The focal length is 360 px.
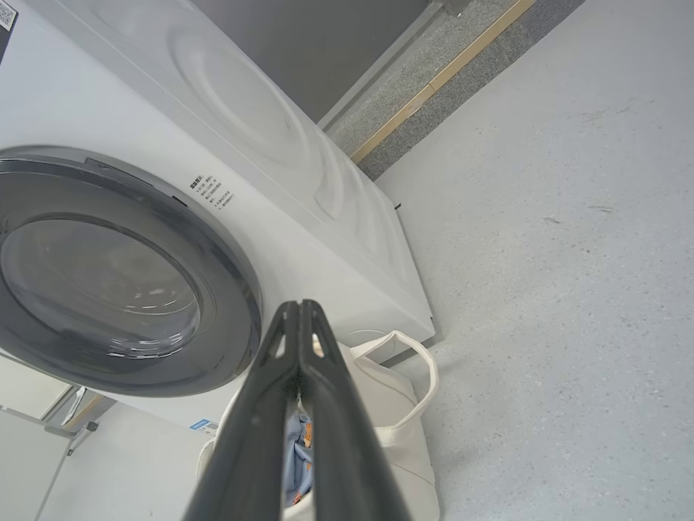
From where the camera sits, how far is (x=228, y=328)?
512mm

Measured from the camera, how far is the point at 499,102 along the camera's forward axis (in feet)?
3.051

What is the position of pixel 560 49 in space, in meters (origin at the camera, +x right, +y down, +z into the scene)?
(0.496, -0.493, 0.877)

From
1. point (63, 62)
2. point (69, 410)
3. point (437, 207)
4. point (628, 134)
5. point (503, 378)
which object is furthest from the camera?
point (69, 410)

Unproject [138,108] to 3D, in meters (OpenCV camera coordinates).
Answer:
(-0.215, -0.157, 0.340)

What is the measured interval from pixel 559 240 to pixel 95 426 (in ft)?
7.462

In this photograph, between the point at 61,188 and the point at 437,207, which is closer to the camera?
the point at 61,188

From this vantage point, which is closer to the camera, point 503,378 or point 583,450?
point 583,450

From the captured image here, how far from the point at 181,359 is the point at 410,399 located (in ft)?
1.243

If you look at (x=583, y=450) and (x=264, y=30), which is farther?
(x=264, y=30)

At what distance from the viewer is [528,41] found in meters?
0.954

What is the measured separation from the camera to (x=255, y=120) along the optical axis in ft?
1.747

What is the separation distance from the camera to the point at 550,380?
501 millimetres

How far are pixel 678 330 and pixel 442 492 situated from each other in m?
0.349

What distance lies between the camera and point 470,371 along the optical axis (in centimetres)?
58.2

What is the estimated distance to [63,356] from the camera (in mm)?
570

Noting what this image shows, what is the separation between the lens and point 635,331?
18.47 inches

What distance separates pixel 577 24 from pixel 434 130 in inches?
15.29

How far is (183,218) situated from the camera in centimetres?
38.6

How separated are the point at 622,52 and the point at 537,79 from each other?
0.169 meters

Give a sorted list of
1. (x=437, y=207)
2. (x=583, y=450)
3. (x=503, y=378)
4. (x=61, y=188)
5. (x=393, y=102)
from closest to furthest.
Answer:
(x=61, y=188)
(x=583, y=450)
(x=503, y=378)
(x=437, y=207)
(x=393, y=102)

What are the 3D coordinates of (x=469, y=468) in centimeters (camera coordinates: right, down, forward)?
(16.4, 28.1, 50.2)

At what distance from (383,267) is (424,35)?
946 mm
